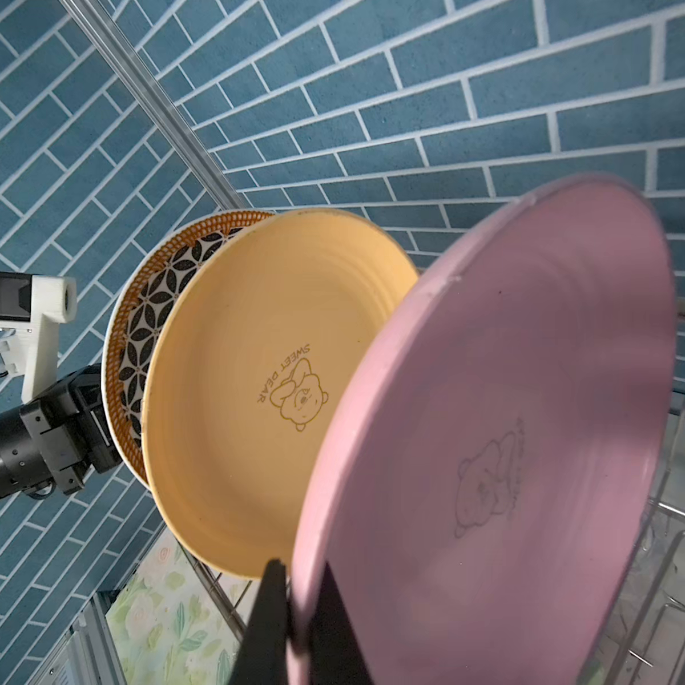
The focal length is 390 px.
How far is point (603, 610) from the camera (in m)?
0.177
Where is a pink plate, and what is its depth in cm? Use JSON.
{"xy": [441, 522], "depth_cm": 13.0}
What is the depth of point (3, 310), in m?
0.268
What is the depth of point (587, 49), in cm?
26.6
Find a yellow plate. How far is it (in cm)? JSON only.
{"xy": [281, 312], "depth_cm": 22.1}
